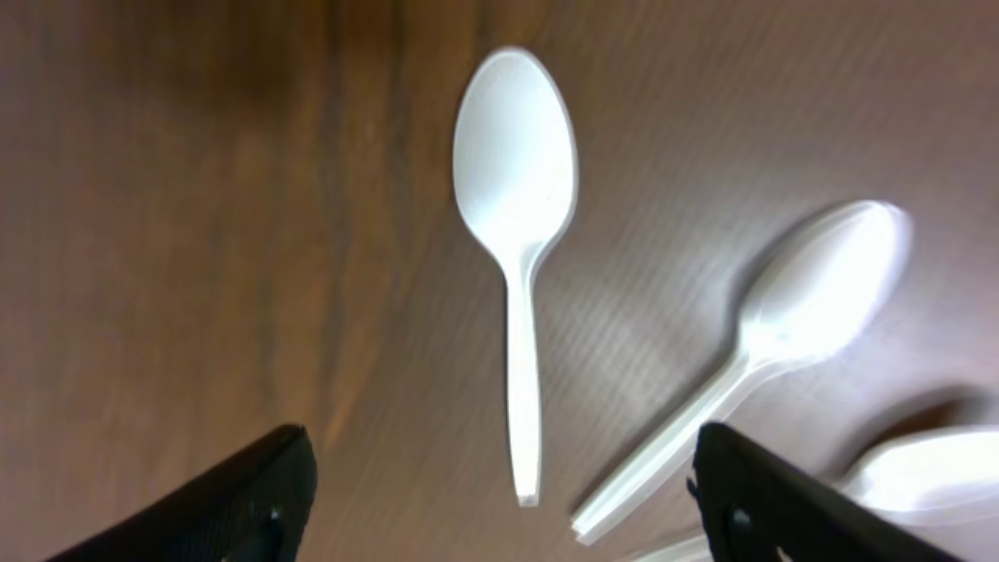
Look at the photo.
Which direction along each gripper axis, and how far, to get the fingertips on the white spoon near (515, 149), in centimeters?
Answer:
Right by 0.6 cm, up by 4.4 cm, forward by 8.1 cm
In the tool frame, what's the up-or-down component of the offset to the pale utensil near (924, 478) from the tool axis, in centimeters?
Answer:
Down by 8.0 cm
The pale utensil near (924, 478) is on the left or the right of the end effector?
Answer:
Right
